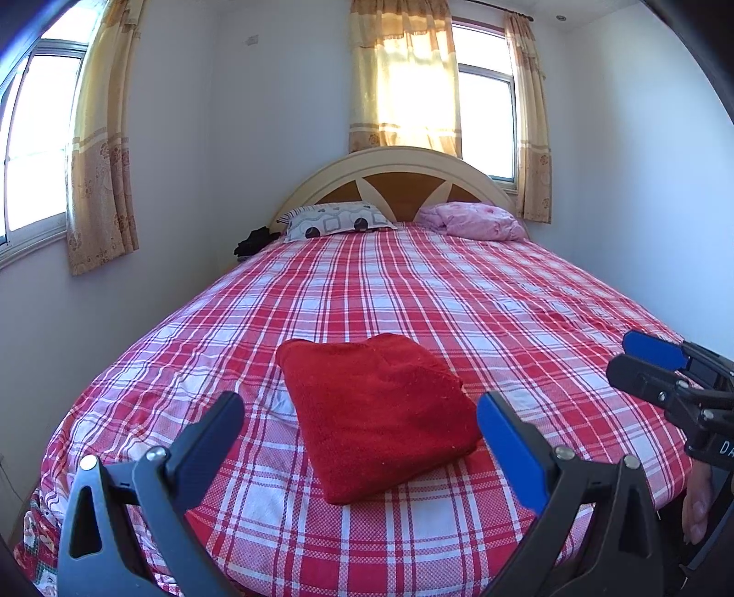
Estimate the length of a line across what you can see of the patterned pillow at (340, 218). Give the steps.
Physical size ≈ 53.3 cm
Endpoints: (286, 225), (381, 213)
Size in the image = √((381 − 286)² + (225 − 213)²) = 96 px
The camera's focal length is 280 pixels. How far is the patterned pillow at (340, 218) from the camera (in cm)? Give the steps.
Distance = focal length × physical size ÷ size in the image = 280 × 53.3 ÷ 96 = 155.5 cm
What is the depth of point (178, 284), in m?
1.51
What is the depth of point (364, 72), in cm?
141.8
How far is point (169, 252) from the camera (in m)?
1.41
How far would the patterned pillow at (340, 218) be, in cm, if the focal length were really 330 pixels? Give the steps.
Distance = focal length × physical size ÷ size in the image = 330 × 53.3 ÷ 96 = 183.2 cm
